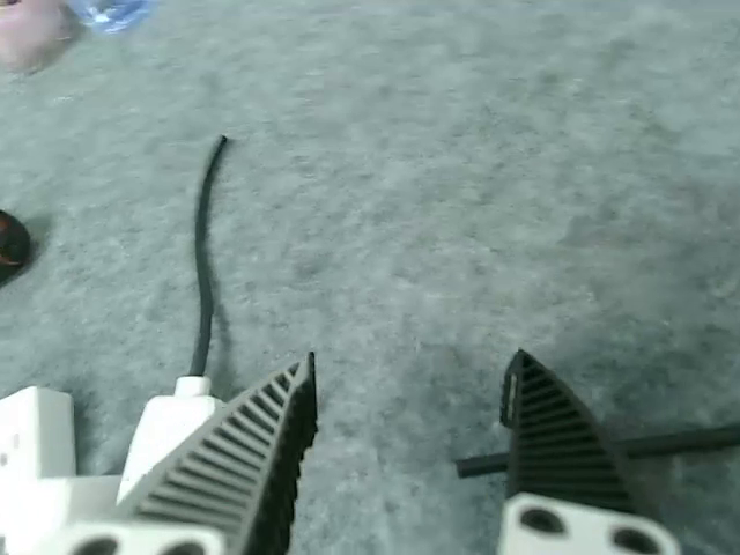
Can you tell how far the thin dark lead at x=205, y=253 is from the camera? A rough figure will do. -> 233mm
Depth to the spot at pixel x=89, y=73, please. A rough figure will do. -> 345mm
how far past the white connector at x=170, y=426 is the spot at pixel x=243, y=327, depth-wise
A rough figure will do. -> 33mm
For this image, is the camera closer to the spot at pixel x=720, y=237 or not, when compared with the spot at pixel x=476, y=171? -> yes
Give me the depth of the spot at pixel x=621, y=24. A rough figure will do. -> 215mm
Is the gap between the camera and the spot at pixel x=664, y=37 smaller than 130mm? -> no
How far does the camera sit from the spot at pixel x=189, y=258? A rough figure will do. -> 237mm
